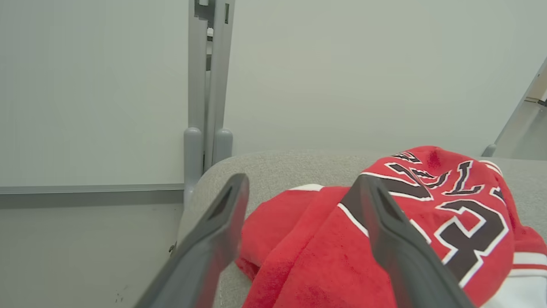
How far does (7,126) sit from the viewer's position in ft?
1.831

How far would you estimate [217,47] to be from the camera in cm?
57.3

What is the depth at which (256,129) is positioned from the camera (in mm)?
685

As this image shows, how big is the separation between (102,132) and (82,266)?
270 mm

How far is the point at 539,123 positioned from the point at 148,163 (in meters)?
3.190

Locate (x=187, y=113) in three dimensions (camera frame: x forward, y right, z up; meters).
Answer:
(0.632, -0.186, 0.087)

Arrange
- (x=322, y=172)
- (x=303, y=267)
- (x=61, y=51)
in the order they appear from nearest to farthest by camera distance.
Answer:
(x=303, y=267) < (x=322, y=172) < (x=61, y=51)

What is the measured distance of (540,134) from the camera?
2086 mm

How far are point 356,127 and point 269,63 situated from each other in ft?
0.968

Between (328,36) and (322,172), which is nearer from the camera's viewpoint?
(322,172)

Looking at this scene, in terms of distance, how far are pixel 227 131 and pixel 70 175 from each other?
0.353 m

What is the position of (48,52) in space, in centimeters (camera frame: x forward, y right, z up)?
(51.3, -39.5, 17.8)

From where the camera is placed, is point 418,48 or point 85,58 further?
point 418,48

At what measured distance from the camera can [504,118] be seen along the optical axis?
0.854m

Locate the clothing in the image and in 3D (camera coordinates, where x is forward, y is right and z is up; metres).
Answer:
[306, 299], at (0.140, 0.017, -0.073)

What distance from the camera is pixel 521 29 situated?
69.5 centimetres

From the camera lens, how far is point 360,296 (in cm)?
13.5

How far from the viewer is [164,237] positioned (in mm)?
661
